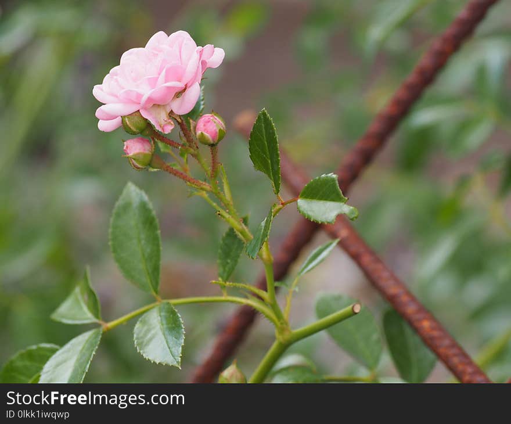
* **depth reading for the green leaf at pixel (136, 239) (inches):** 12.9
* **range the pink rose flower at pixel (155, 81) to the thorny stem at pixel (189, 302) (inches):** 2.9
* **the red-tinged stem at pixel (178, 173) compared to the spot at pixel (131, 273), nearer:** red-tinged stem at pixel (178, 173)
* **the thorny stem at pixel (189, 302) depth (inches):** 11.7
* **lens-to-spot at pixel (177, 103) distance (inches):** 10.7
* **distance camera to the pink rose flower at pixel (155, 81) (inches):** 10.5
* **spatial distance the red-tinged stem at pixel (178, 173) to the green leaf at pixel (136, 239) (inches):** 2.2
